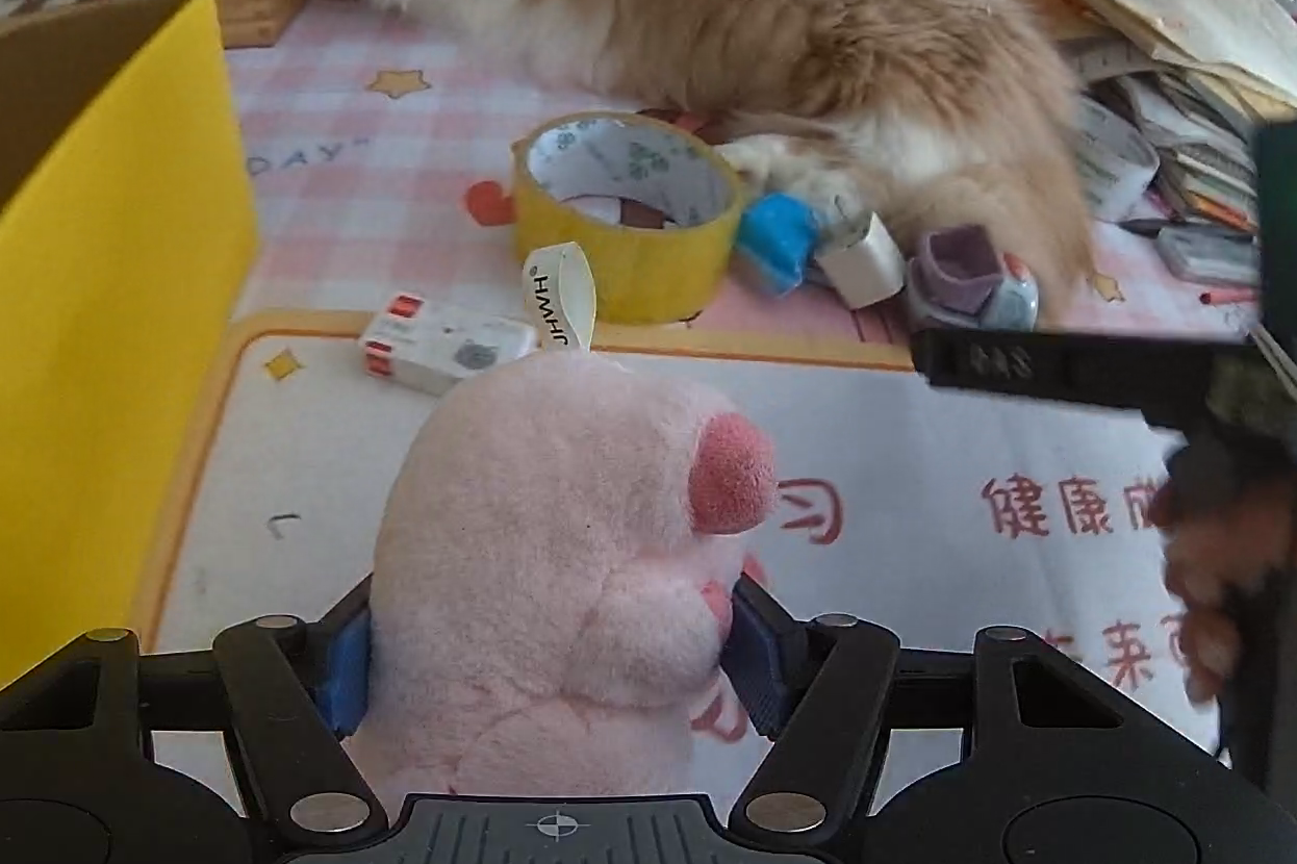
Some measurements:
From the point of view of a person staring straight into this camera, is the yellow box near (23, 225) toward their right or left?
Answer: Right.
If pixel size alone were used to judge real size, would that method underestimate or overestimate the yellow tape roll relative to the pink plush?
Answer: Underestimate.
